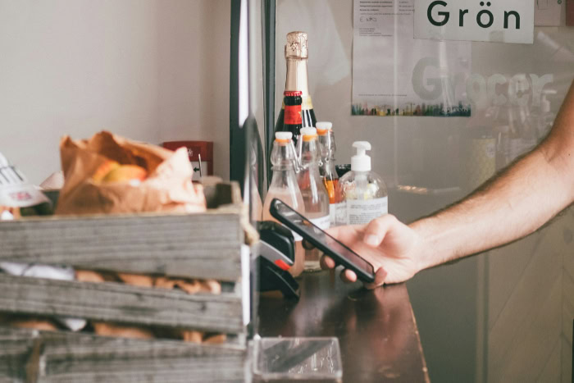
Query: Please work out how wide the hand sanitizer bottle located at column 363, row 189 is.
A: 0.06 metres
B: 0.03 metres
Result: A: 0.06 metres
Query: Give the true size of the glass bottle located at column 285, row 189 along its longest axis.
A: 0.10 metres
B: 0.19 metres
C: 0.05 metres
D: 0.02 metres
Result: B: 0.19 metres
